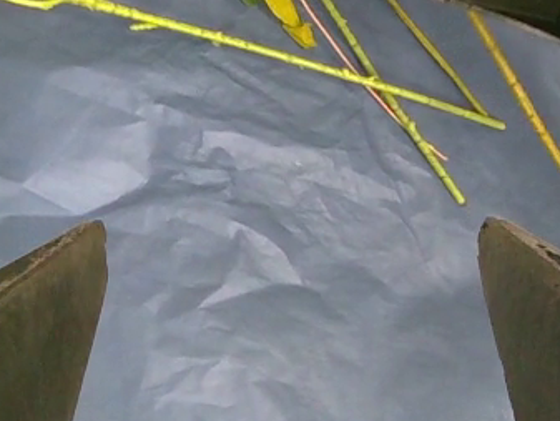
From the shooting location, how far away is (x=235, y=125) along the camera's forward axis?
1.217 ft

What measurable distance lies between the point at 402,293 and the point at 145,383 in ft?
0.515

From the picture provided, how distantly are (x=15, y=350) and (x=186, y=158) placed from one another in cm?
25.8

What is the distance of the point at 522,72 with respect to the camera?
1.482 feet

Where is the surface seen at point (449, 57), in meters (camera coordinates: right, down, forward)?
(0.116, -0.104, 0.432)

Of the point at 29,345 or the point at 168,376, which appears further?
the point at 168,376

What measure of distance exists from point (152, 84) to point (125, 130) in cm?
3.1

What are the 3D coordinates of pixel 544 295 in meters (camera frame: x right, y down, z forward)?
(0.045, 0.014, 0.111)

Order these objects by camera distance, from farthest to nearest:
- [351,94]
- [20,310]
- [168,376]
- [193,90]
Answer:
[351,94], [193,90], [168,376], [20,310]

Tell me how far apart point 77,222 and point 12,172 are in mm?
40

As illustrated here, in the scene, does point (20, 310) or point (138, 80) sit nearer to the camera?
point (20, 310)

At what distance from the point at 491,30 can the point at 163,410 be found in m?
0.328

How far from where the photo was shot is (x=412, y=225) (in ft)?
1.321

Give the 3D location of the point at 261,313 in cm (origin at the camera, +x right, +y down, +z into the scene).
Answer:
(-1.0, 5.5, 35.8)

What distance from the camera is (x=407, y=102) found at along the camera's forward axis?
16.34 inches

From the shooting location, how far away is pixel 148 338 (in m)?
0.336

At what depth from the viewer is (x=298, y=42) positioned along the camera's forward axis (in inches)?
15.47

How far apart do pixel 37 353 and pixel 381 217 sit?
301 mm

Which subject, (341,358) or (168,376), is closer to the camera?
(168,376)

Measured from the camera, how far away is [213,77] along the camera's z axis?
371 millimetres

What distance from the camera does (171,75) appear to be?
36.2 cm

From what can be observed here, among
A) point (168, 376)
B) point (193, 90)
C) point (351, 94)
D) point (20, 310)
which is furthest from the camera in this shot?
point (351, 94)

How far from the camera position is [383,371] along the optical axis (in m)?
0.375
